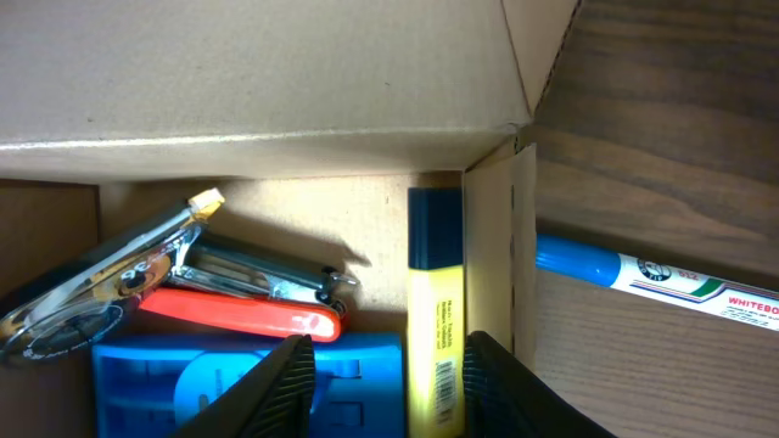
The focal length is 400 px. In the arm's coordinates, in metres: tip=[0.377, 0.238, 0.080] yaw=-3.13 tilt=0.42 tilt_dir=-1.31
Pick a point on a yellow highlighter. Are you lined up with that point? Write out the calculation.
Yellow highlighter: pixel (436, 329)
Going straight down, the gripper lands at: (405, 295)
Gap right in the picture: about 0.013 m
Gap up in the picture: about -0.013 m
Picture right, in the arm's axes = (cos(yaw), sin(yaw)) = (cos(-3.13), sin(-3.13)) = (-1.000, -0.012)
Picture up, in the arm's axes = (-sin(yaw), cos(yaw)) = (0.012, -1.000)
Move = gap right * picture right + gap up * picture up = 0.013 * (-1.000, -0.012) + (-0.013) * (0.012, -1.000) = (-0.013, 0.013) m
New position = tip + move = (0.377, 0.238) + (-0.013, 0.013) = (0.364, 0.251) m
Distance to move = sqrt((-0.013)^2 + 0.013^2) = 0.018 m
Lined up (within 0.02 m)? 0.018 < 0.02, so yes
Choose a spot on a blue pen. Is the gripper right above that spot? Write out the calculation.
Blue pen: pixel (737, 302)
Going straight down, the gripper lands at: (405, 295)
Gap right in the picture: about 0.132 m
Gap up in the picture: about 0.000 m
Picture right, in the arm's axes = (cos(yaw), sin(yaw)) = (cos(-3.13), sin(-3.13)) = (-1.000, -0.012)
Picture up, in the arm's axes = (-sin(yaw), cos(yaw)) = (0.012, -1.000)
Move = gap right * picture right + gap up * picture up = 0.132 * (-1.000, -0.012) + 0.000 * (0.012, -1.000) = (-0.132, -0.002) m
New position = tip + move = (0.377, 0.238) + (-0.132, -0.002) = (0.245, 0.236) m
Distance to move = sqrt((-0.132)^2 + (-0.002)^2) = 0.132 m
Lined up (within 0.02 m)? 0.132 >= 0.02, so no
